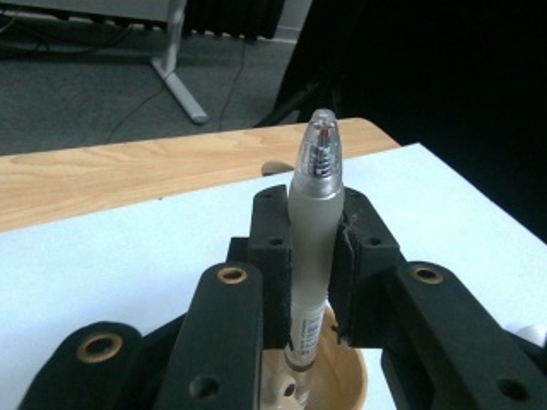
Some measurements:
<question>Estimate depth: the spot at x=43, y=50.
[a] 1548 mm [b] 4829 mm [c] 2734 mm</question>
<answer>a</answer>
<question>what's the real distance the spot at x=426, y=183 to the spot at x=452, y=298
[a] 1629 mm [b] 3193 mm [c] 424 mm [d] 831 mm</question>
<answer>c</answer>
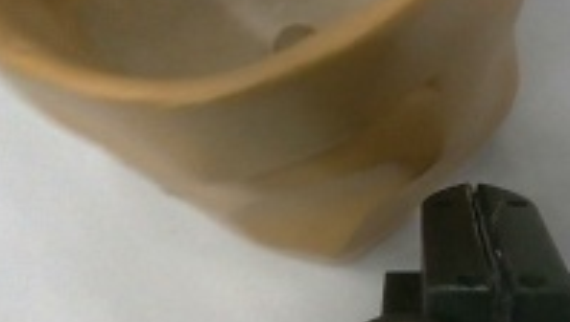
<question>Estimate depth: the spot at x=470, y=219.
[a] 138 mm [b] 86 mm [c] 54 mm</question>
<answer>b</answer>
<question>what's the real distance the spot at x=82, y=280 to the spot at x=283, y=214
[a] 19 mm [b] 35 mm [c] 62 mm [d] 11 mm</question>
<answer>c</answer>
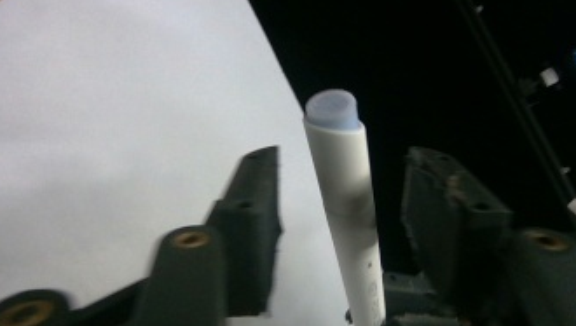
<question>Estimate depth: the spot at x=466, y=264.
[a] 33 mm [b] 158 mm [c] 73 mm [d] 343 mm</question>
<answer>c</answer>
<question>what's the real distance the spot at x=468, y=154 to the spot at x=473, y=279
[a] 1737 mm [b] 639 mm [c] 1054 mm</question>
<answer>c</answer>
